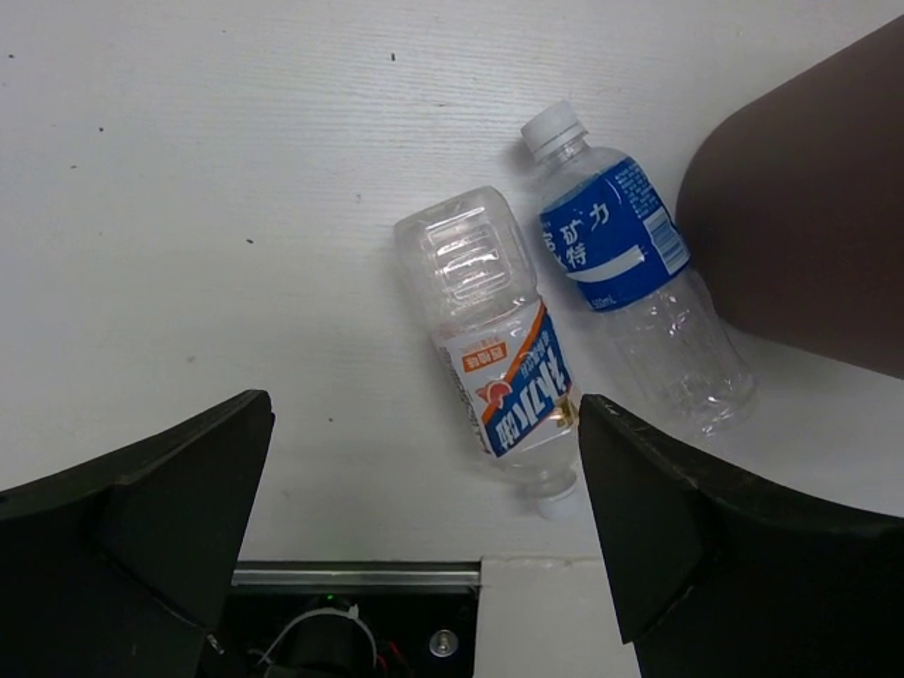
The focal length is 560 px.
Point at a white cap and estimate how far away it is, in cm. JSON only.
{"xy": [557, 126], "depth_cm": 29.7}
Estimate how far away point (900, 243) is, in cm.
20.2
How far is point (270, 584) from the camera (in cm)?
36.6
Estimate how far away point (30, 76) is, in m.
0.313
